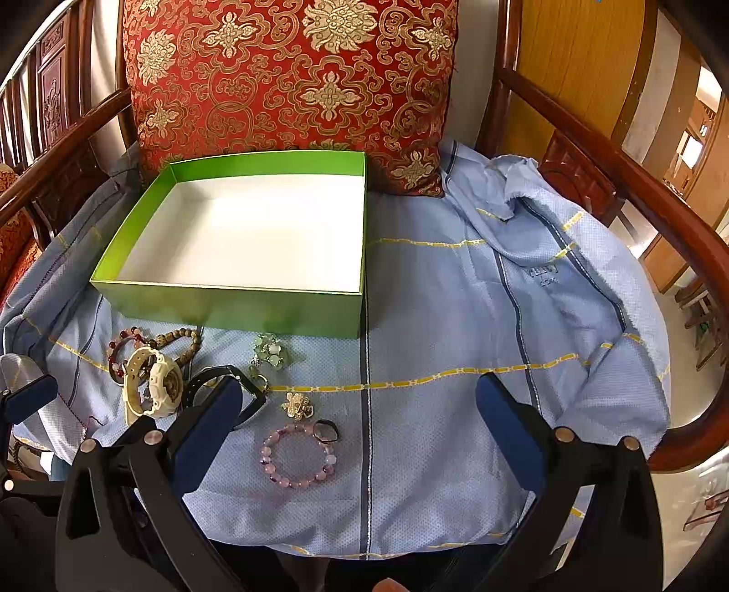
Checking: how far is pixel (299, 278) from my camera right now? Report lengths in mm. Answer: 277 mm
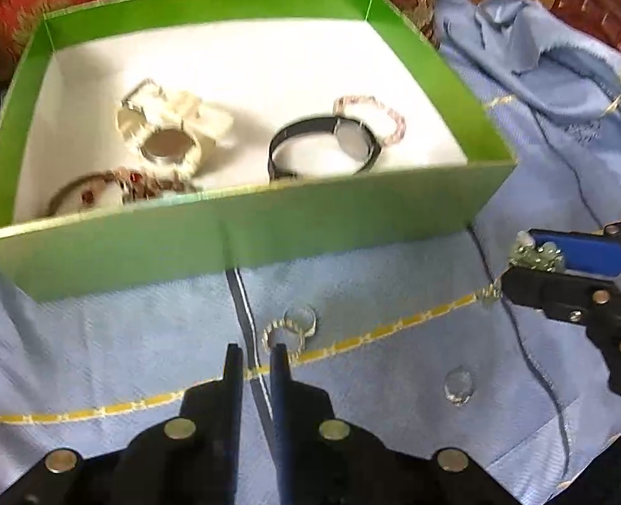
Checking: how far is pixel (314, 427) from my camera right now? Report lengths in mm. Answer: 82 mm
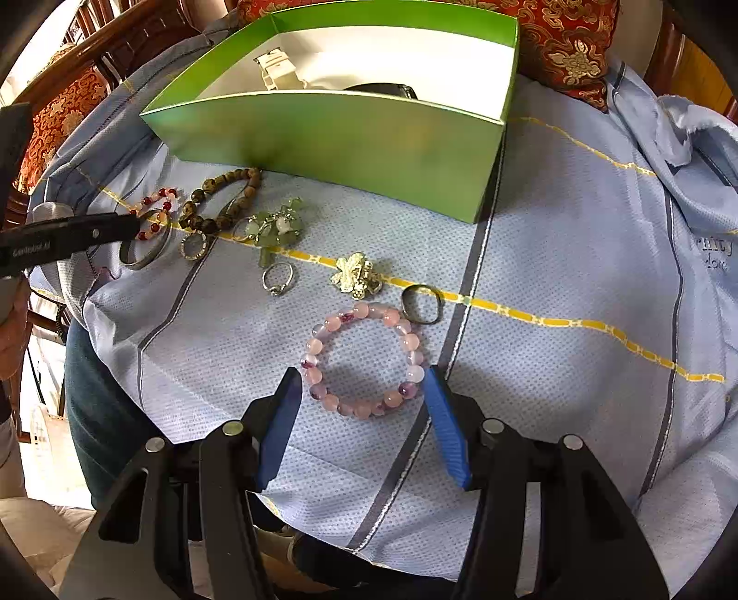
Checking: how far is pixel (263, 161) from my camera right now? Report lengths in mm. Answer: 170 mm
